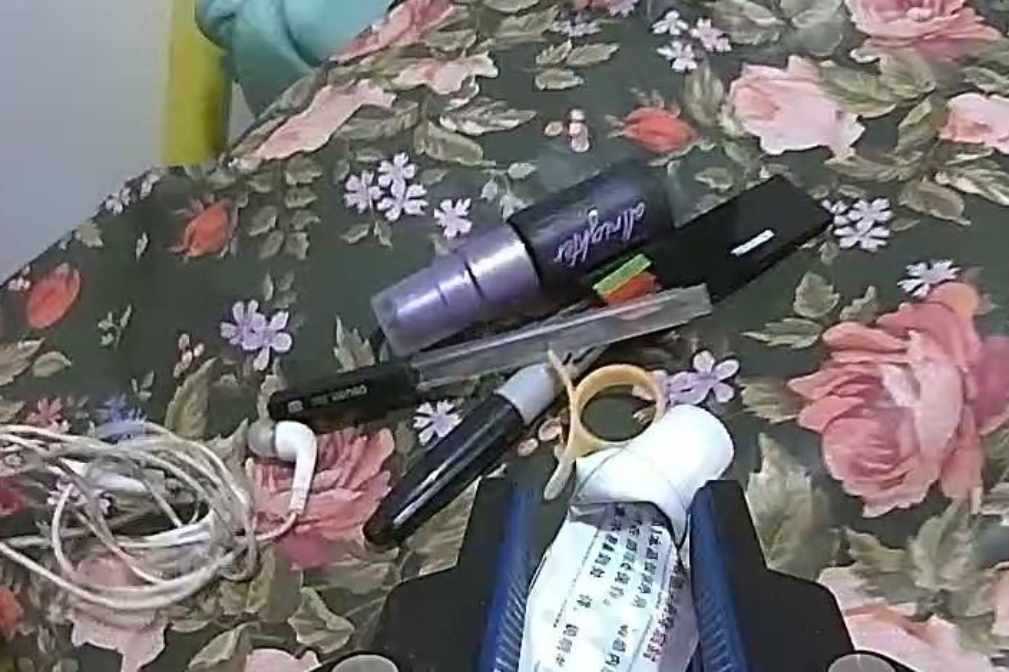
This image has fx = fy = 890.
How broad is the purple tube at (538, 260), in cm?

Maybe 2.6 cm.

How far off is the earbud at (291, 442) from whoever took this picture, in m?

Approximately 0.240 m.

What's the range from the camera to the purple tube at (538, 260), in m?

Estimated at 0.241 m.

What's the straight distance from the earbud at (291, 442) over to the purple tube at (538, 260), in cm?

Looks like 8.8 cm.

